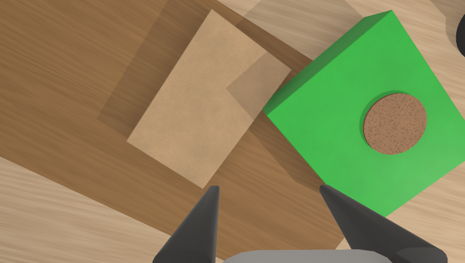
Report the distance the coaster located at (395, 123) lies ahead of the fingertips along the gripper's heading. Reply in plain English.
Around 216mm forward.

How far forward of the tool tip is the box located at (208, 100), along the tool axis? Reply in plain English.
Roughly 254mm.

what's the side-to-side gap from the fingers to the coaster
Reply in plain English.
Around 202mm to the right.

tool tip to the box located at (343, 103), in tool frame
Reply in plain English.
Head 130mm to the right, 20mm up and 218mm forward.

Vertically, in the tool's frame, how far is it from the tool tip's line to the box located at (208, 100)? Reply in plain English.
A correction of 20mm up.

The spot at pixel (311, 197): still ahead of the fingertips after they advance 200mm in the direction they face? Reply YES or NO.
YES

